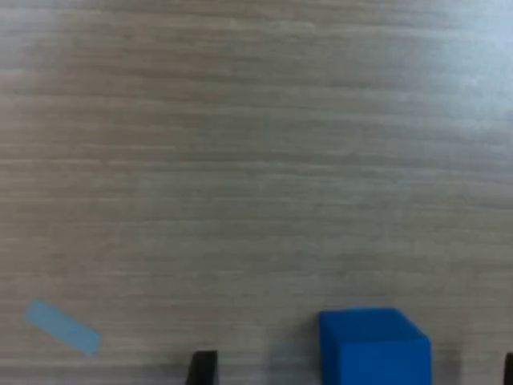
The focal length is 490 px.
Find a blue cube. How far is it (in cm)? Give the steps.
Position in the image: (371, 346)
Opposite edges: (321, 346), (430, 346)
Apparent size = 430 - 321 = 109 px
Physical size ≈ 3.2 cm
Distance from the camera = focal length * physical size / apparent size = 490 * 3.2 / 109 = 14.4 cm
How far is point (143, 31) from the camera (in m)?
0.142
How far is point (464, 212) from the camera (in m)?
0.158
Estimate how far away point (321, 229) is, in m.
0.154
